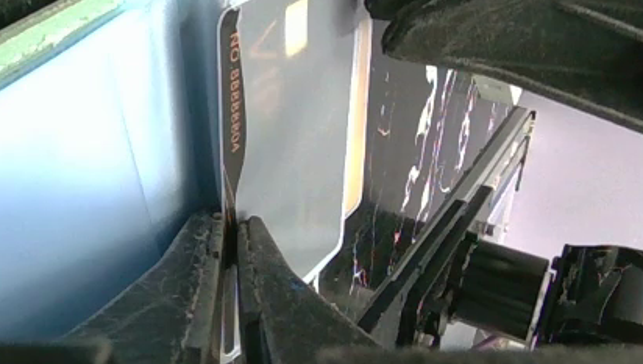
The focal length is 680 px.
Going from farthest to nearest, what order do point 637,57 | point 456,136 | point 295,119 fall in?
1. point 456,136
2. point 637,57
3. point 295,119

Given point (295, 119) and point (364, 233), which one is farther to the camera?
point (364, 233)

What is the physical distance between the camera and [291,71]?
14.1 centimetres

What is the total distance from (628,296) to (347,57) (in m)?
0.349

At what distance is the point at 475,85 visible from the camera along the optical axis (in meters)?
0.435

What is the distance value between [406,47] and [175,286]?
0.274 feet

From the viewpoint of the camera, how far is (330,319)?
88mm

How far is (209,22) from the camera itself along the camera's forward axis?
115 millimetres

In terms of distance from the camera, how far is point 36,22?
0.298 ft

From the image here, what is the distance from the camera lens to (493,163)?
61.1cm

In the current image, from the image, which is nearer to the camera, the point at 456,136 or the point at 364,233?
the point at 364,233

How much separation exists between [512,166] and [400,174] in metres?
0.421

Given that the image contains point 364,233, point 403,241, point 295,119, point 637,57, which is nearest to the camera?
point 295,119

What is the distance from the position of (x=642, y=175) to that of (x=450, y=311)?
0.344 metres

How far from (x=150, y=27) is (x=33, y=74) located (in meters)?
0.025

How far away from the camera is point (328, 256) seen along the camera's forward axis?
184mm

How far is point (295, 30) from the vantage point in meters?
0.138

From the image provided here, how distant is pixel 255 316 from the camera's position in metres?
0.088

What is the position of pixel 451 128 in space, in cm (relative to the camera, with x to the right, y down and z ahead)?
(7.5, -3.1, 40.6)

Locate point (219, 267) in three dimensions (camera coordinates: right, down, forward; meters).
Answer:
(-0.017, 0.014, 0.110)

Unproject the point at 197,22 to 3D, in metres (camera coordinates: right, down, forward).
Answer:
(-0.022, -0.028, 0.116)

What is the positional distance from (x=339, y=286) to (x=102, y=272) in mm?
180

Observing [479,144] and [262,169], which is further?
[479,144]
